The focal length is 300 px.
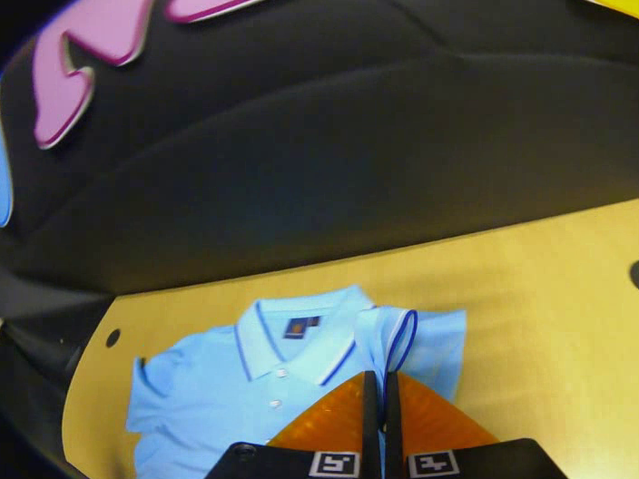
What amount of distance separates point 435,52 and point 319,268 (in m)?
0.282

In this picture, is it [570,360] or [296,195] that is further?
[296,195]

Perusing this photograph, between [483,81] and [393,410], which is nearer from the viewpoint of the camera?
[393,410]

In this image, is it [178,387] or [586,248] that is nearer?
[586,248]

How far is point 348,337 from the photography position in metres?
0.240

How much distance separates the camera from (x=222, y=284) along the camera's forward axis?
0.401 meters

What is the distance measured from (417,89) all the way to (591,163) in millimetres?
210

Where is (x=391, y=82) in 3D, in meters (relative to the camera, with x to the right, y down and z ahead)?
(0.045, -0.127, 0.174)

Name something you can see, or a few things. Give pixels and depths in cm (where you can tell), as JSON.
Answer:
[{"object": "desk", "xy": [567, 347], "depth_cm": 14.1}, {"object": "sleeve", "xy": [390, 337]}]

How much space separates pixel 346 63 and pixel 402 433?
0.231 metres

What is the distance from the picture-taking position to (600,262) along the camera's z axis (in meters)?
0.173

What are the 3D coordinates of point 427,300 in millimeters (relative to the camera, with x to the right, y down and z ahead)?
(94, 62, 238)

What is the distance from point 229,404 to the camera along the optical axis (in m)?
0.234

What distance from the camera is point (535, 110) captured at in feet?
0.549

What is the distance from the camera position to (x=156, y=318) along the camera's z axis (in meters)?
0.394

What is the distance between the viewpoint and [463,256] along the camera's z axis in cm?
26.4

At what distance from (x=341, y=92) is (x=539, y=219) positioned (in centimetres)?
26.6

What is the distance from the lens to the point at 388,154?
0.224 meters
